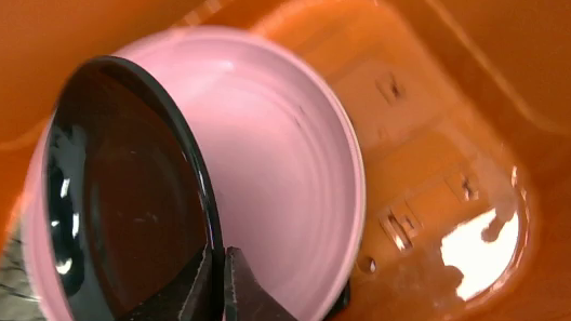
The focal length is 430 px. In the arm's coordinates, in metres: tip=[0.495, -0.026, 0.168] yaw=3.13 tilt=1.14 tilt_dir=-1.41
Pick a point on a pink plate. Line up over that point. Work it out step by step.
Pink plate: pixel (271, 129)
Where the gripper would land: (271, 273)
Error right in the image ~ 0.002 m
Error up in the image ~ 0.074 m
Image right, in the arm's axes = (cos(yaw), sin(yaw)) = (cos(3.13), sin(3.13)) = (-1.000, 0.012)
Image up, in the arm's axes = (-sin(yaw), cos(yaw)) = (-0.012, -1.000)
Move = error right * image right + error up * image up = 0.002 * (-1.000, 0.012) + 0.074 * (-0.012, -1.000) = (-0.003, -0.074) m
Goal = tip + move = (0.495, -0.026) + (-0.003, -0.074) = (0.492, -0.100) m
Length of the move = sqrt((-0.003)**2 + (-0.074)**2) = 0.074 m
Lined up before moving (within 0.02 m)? 0.074 >= 0.02, so no
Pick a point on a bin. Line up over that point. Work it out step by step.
Bin: pixel (447, 53)
Where the gripper would land: (271, 273)
Error right in the image ~ 0.096 m
Error up in the image ~ 0.129 m
Image right, in the arm's axes = (cos(yaw), sin(yaw)) = (cos(3.13), sin(3.13)) = (-1.000, 0.012)
Image up, in the arm's axes = (-sin(yaw), cos(yaw)) = (-0.012, -1.000)
Move = error right * image right + error up * image up = 0.096 * (-1.000, 0.012) + 0.129 * (-0.012, -1.000) = (-0.098, -0.128) m
Goal = tip + move = (0.495, -0.026) + (-0.098, -0.128) = (0.397, -0.154) m
Length of the move = sqrt((-0.098)**2 + (-0.128)**2) = 0.161 m
Lined up before moving (within 0.02 m)? 0.161 >= 0.02, so no
